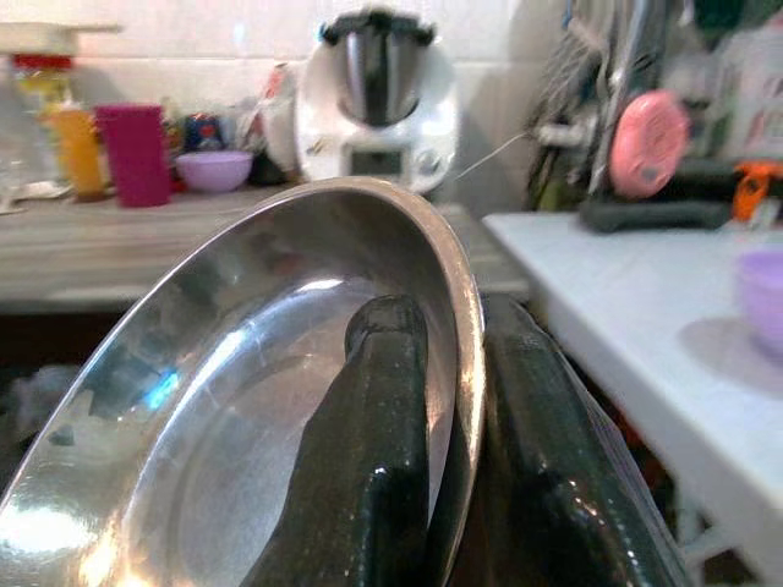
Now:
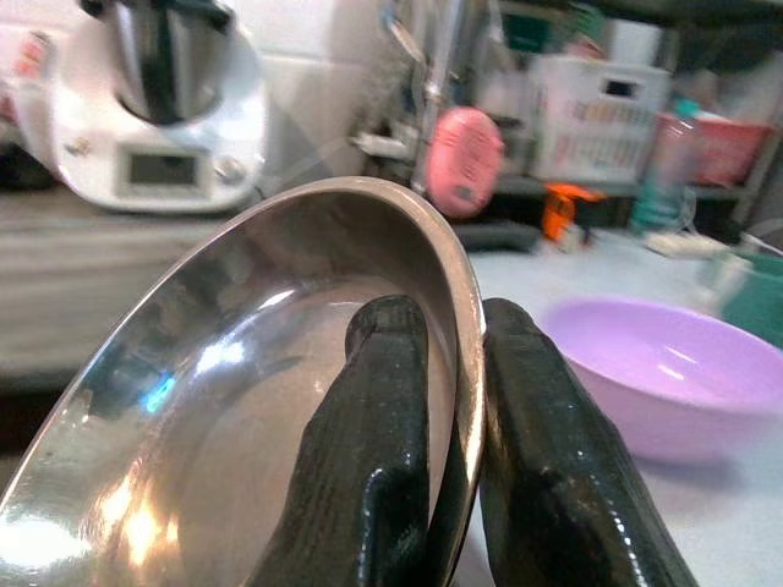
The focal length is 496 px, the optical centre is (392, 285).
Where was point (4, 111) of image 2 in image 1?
[256, 126]
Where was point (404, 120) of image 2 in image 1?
[582, 110]
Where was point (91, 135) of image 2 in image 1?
[322, 138]
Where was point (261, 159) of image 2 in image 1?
[453, 152]
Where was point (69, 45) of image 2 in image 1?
[305, 70]
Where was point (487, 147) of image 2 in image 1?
[671, 129]
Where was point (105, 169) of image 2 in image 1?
[333, 165]
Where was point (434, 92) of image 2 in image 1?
[618, 80]
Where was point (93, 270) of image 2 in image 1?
hidden
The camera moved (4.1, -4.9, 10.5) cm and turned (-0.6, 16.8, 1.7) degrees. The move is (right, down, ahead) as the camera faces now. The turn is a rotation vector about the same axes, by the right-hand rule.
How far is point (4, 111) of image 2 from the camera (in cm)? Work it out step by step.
Match in image 1: (256, 126)
Lens distortion: small
Without the rotation = (256, 126) rotated by (0.6, -16.8, -1.7) degrees = (74, 104)
Shift in x = 74 - 4 = 70 px
Pixels from centre = 74 - 392 = -318 px
Depth = (focal length × move right - pixels from centre × move ahead) / shift = (496 × 4.1 - (-318) × 10.5) / 70 = (2033.6 - (-3339)) / 70 = 5372.6 / 70 = 76.8 cm
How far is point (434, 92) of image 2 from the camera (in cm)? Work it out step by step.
Match in image 1: (618, 80)
Lens distortion: small
Without the rotation = (618, 80) rotated by (0.6, -16.8, -1.7) degrees = (454, 87)
Shift in x = 454 - 434 = 20 px
Pixels from centre = 454 - 392 = 62 px
Depth = (focal length × move right - pixels from centre × move ahead) / shift = (496 × 4.1 - 62 × 10.5) / 20 = (2033.6 - 651) / 20 = 1382.6 / 20 = 69.1 cm
